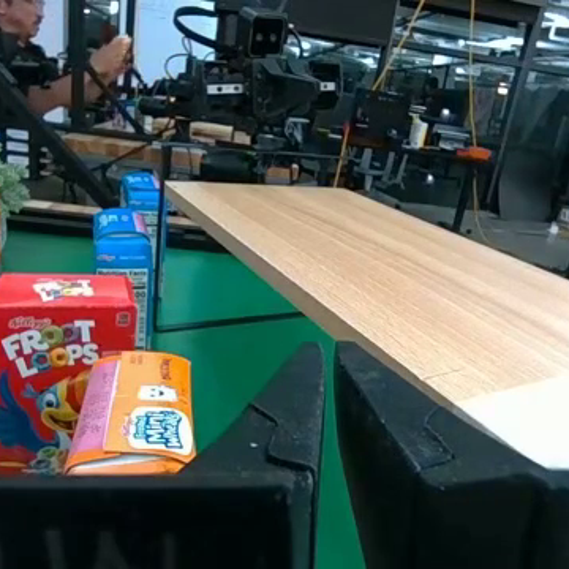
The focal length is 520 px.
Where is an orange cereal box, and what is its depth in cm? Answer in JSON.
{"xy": [136, 421], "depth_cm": 17.2}
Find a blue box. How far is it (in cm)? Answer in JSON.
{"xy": [122, 237], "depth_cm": 36.6}
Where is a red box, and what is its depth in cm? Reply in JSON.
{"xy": [59, 316], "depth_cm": 25.6}
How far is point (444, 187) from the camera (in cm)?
419.9
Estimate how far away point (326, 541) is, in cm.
29.2
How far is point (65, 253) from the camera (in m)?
0.672
